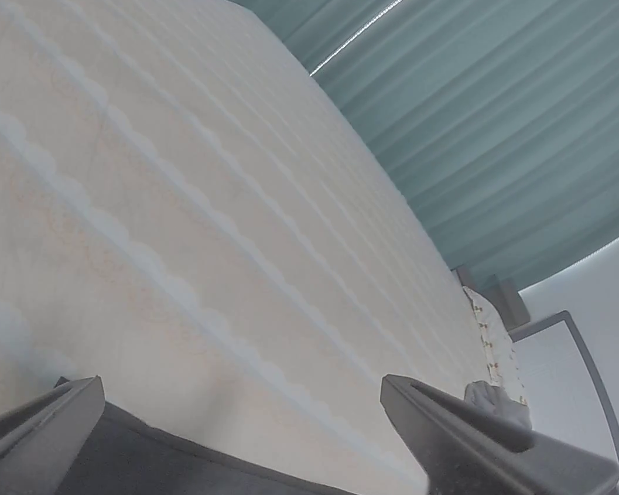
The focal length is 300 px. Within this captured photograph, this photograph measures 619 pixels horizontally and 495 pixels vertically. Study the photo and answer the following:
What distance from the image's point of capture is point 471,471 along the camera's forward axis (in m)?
0.06

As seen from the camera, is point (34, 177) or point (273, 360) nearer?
point (34, 177)

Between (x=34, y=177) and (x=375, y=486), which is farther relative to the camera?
(x=375, y=486)

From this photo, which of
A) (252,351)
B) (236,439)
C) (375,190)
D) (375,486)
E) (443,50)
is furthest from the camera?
(443,50)

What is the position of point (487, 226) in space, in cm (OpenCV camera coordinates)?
(99.5, -10.9, 161.8)

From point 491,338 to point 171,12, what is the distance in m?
1.49

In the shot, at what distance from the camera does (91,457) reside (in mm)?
84

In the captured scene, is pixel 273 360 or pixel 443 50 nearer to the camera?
pixel 273 360

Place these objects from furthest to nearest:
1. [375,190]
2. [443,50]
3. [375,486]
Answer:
[443,50], [375,190], [375,486]

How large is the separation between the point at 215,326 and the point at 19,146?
158 mm

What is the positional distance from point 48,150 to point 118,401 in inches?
5.64

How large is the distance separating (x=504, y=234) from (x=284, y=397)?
1.84 m

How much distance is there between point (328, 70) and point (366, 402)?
137.6 cm

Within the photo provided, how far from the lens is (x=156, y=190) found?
0.19 meters

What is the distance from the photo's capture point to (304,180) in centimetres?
41.4

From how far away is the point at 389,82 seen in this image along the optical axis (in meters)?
1.28

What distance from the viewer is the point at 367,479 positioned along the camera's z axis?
22.9cm

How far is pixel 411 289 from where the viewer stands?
1.978ft

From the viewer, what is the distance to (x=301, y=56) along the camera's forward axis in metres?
1.26

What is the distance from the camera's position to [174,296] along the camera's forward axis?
0.532 feet

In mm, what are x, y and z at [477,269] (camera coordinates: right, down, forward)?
(1036, 135, 1803)

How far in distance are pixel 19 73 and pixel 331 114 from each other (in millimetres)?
864

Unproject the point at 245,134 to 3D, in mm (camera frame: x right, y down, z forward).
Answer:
(-72, -134, 339)
